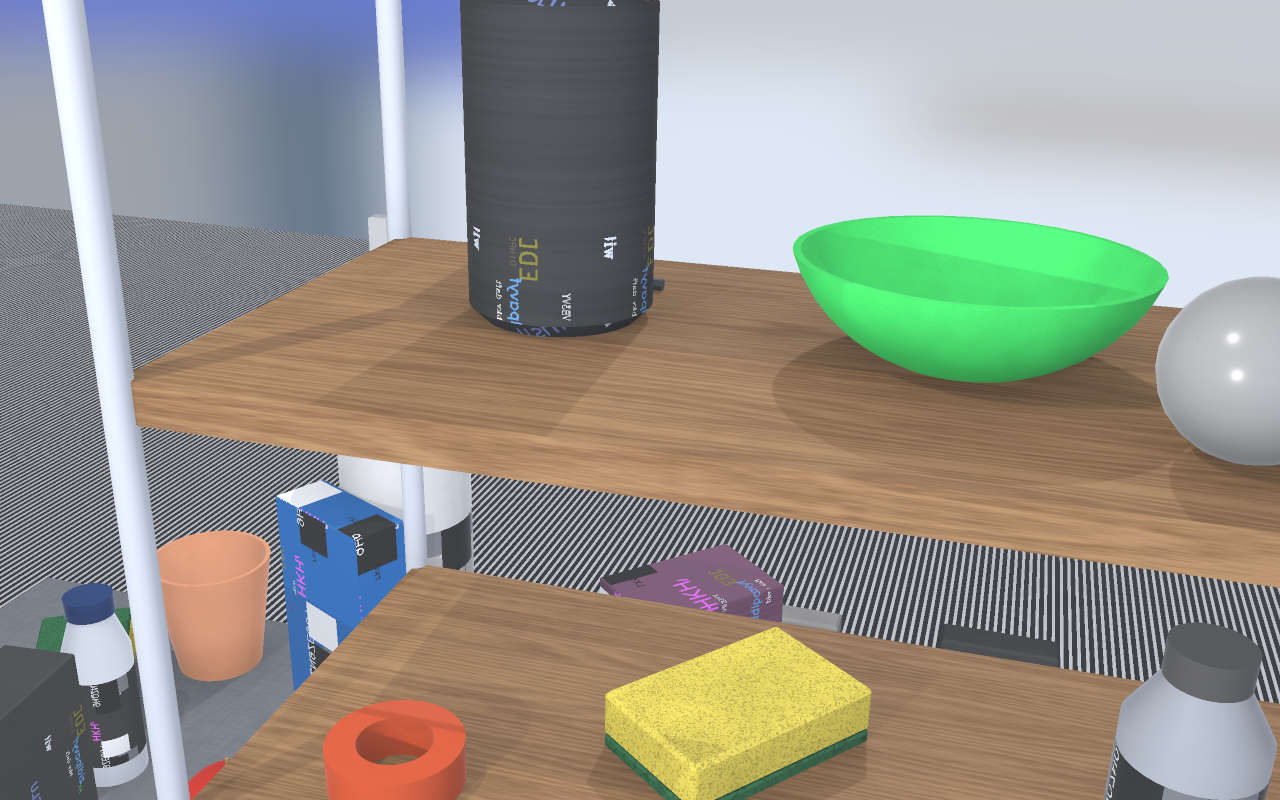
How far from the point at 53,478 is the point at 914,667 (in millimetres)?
3189

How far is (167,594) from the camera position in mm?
909

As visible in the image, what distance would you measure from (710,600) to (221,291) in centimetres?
452.5

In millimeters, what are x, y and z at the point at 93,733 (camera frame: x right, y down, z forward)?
(-351, 214, 813)

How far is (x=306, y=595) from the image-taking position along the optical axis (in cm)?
82.8

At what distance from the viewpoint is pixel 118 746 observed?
82.2 cm

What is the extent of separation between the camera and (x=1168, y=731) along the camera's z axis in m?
0.430

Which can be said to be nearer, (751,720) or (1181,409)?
(1181,409)

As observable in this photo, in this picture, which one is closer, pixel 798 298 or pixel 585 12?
pixel 585 12

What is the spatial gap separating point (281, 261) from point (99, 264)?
16.966ft

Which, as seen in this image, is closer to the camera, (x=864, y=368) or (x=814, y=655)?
(x=864, y=368)

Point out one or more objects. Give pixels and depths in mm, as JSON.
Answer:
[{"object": "bowl", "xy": [978, 278], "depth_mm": 518}]

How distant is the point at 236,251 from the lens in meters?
5.521

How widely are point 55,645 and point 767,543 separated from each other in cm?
227.1

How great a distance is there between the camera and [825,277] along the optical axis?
0.437 meters

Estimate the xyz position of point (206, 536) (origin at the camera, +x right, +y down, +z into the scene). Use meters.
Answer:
(-0.333, 0.105, 0.975)

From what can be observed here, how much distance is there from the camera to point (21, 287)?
16.243 ft

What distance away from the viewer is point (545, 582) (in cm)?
286.4
